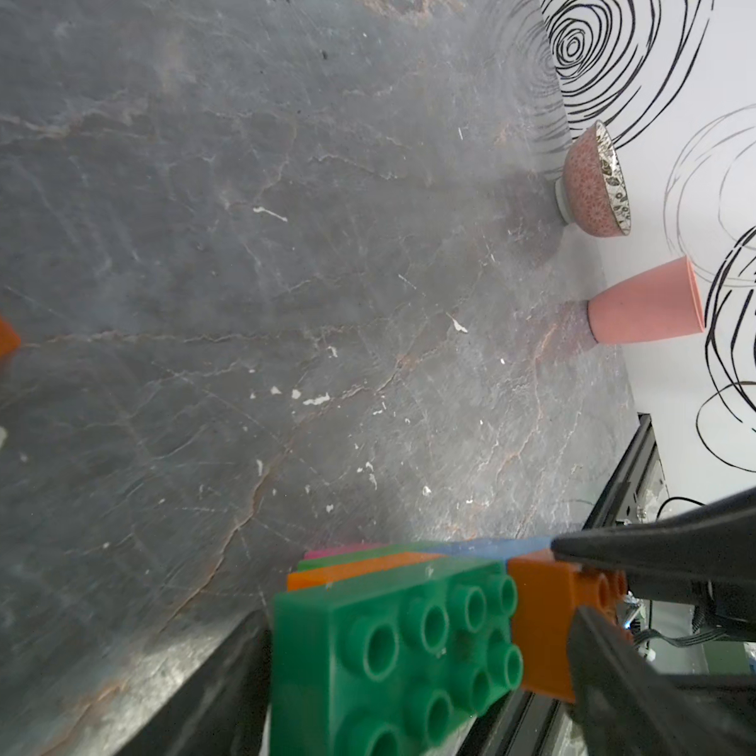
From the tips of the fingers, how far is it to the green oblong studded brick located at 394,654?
About 1.6 centimeters
